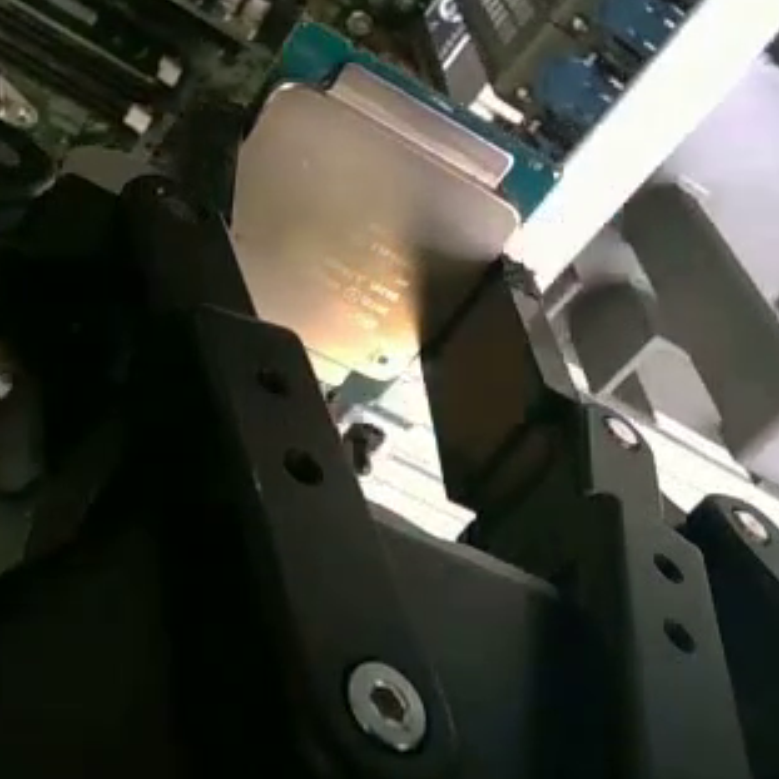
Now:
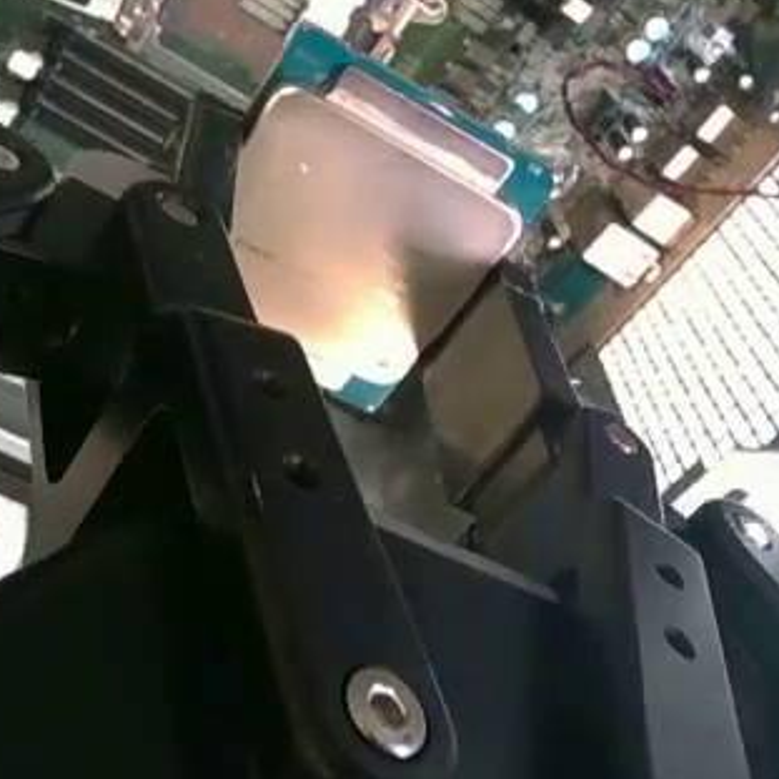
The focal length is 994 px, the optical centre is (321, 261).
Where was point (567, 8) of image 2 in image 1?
[128, 119]
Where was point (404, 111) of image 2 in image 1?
moved
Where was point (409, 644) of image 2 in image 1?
on the gripper
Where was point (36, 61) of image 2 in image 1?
out of view
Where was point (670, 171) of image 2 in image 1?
hidden
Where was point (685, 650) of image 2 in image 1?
on the gripper
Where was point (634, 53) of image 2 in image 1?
hidden
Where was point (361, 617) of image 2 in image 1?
on the gripper
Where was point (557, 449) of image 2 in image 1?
on the gripper
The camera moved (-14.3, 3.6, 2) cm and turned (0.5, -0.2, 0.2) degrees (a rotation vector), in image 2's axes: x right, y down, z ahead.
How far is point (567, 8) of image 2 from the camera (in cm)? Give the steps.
Match in image 1: (128, 119)
Lens distortion: small
Corrected for the turn = (128, 119) rotated by (-0.5, 0.2, -0.2) degrees = (131, 129)
Parallax in x = 131 − 567 = -436 px
Pixels from centre = 131 − 321 = -190 px
Depth = (focal length × move right − pixels from centre × move ahead) / parallax = (994 × (-14.3) − (-190) × 2) / (-436) = (-14214.2 − (-380)) / (-436) = -13834.2 / (-436) = 31.7 cm
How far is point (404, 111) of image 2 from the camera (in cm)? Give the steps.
Match in image 1: it moved, so can't triangulate
Estimated depth ≈ 13.6 cm
